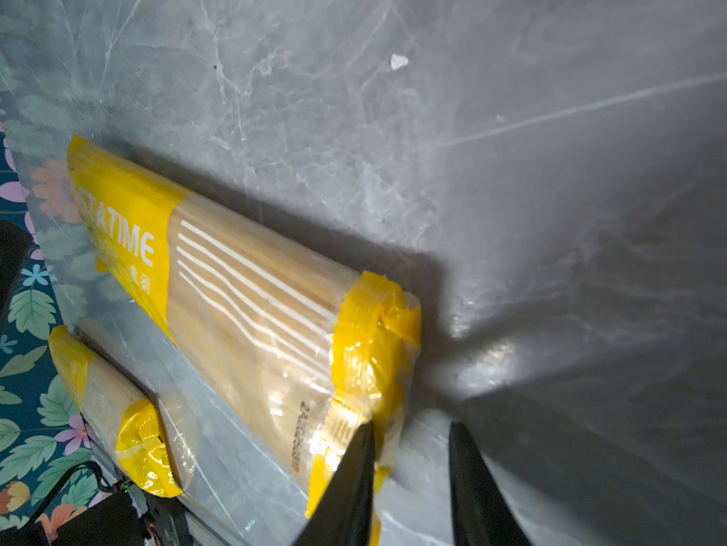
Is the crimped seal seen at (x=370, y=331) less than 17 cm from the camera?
yes
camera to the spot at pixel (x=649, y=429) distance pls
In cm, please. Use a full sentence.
The spot at pixel (x=649, y=429) is at a depth of 6.2 cm.
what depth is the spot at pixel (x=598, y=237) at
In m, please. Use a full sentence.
The camera sees the spot at pixel (x=598, y=237) at a depth of 0.061 m.
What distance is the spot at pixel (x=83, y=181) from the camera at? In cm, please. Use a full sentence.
The camera is separated from the spot at pixel (x=83, y=181) by 21.5 cm.
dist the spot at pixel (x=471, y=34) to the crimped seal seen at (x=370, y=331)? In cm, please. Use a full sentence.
The estimated distance from the crimped seal seen at (x=370, y=331) to the spot at pixel (x=471, y=34) is 7.6 cm.
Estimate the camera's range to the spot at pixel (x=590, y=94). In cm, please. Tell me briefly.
The depth of the spot at pixel (x=590, y=94) is 5.7 cm.
